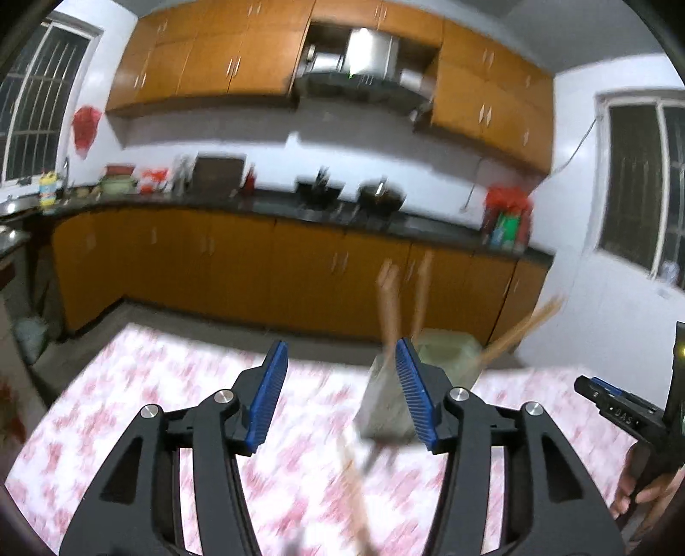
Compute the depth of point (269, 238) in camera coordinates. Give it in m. Approx. 1.402 m.
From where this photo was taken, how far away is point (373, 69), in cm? Approx. 133.5 cm.
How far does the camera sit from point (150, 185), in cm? Approx. 160.3 cm.
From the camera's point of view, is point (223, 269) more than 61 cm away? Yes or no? Yes.
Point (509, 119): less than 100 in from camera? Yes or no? Yes.
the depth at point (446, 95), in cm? Approx. 134.7 cm.
